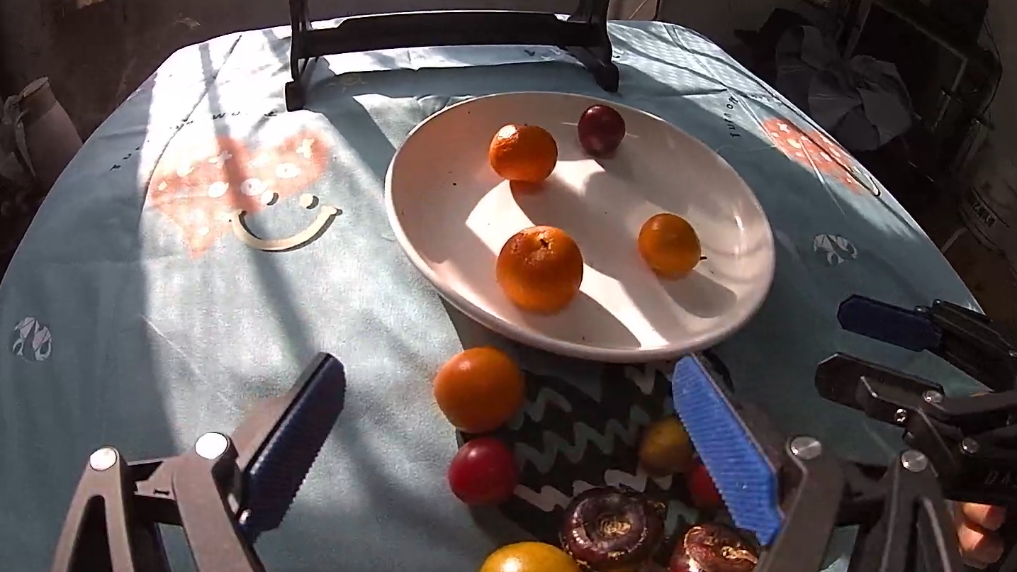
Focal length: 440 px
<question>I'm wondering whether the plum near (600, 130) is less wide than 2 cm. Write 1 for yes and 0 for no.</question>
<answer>0</answer>
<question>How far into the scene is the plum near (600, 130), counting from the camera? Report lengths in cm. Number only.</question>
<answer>33.4</answer>
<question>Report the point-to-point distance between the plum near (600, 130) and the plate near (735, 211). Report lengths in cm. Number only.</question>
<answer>12.3</answer>
